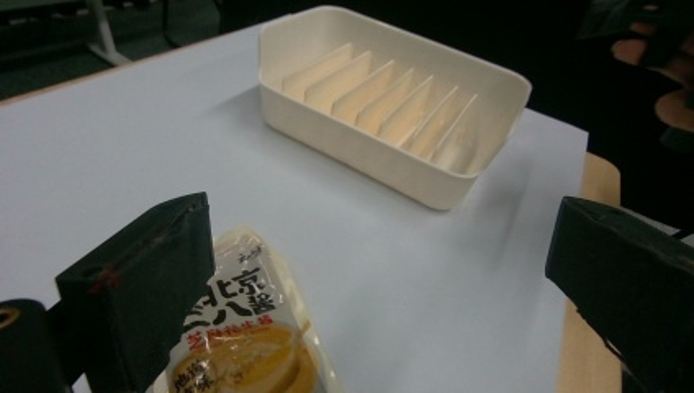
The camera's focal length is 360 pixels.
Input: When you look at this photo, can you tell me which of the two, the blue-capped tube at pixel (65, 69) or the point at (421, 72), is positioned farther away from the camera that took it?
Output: This image doesn't seem to have a blue-capped tube in it.
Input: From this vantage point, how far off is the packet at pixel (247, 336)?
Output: It's about 195 mm away.
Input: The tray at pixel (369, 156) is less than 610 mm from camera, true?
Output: Yes
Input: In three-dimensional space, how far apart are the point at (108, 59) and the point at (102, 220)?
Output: Straight line: 1582 mm.
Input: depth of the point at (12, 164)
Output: It's about 276 mm away.
